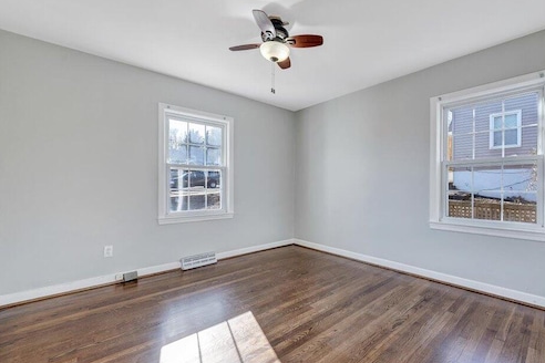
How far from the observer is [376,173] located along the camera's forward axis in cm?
372

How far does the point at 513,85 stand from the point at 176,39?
135 inches

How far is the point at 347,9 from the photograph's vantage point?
7.35 feet

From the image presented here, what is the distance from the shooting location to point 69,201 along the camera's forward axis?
9.85 feet

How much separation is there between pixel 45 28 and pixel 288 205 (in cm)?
388

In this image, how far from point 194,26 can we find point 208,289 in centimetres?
268

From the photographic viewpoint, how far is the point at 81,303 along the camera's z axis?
8.72ft

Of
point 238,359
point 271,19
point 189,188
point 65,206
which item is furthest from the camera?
point 189,188

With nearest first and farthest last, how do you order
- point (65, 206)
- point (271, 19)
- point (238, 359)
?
1. point (238, 359)
2. point (271, 19)
3. point (65, 206)

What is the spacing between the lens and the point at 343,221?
164 inches

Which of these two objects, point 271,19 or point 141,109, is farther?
point 141,109

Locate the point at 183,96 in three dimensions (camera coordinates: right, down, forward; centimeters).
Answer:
(-121, -116, 384)

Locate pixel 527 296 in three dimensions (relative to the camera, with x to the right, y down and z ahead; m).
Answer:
(2.49, 1.12, 2.28)

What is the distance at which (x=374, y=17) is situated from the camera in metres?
2.31

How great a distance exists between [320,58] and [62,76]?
2796 millimetres

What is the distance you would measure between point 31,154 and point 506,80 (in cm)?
485

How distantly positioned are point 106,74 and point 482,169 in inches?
174

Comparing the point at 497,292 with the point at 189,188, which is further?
the point at 189,188

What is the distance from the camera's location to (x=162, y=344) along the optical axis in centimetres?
194

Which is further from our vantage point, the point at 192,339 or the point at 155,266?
the point at 155,266

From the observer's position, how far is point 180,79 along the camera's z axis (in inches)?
150

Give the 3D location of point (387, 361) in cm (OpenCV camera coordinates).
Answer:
(77, 121, 162)

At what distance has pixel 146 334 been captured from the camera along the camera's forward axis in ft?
6.80
